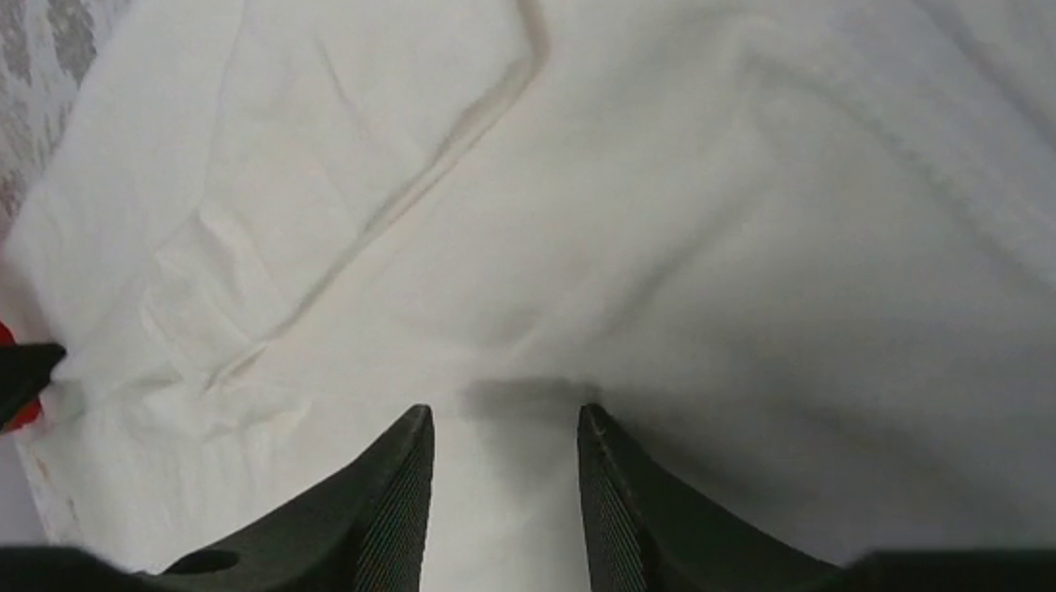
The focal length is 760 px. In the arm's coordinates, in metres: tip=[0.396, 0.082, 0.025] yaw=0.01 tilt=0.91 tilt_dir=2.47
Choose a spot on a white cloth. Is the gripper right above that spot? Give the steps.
White cloth: at (578, 133)
Spot straight below the gripper: (552, 399)
Offset right in the picture ~ 0.006 m
Offset up in the picture ~ 0.055 m
Picture right, in the arm's axes = (cos(yaw), sin(yaw)) = (cos(0.01), sin(0.01)) = (1.000, 0.010)
Picture up, in the arm's axes = (-sin(yaw), cos(yaw)) = (-0.010, 1.000)
Move = offset right * picture right + offset up * picture up = 0.006 * (1.000, 0.010) + 0.055 * (-0.010, 1.000) = (0.005, 0.055) m
Target = tip + move = (0.396, 0.082) + (0.005, 0.055) = (0.401, 0.137) m
Length of the move = sqrt(0.005**2 + 0.055**2) = 0.055 m
Lined up (within 0.02 m)? 0.055 >= 0.02, so no
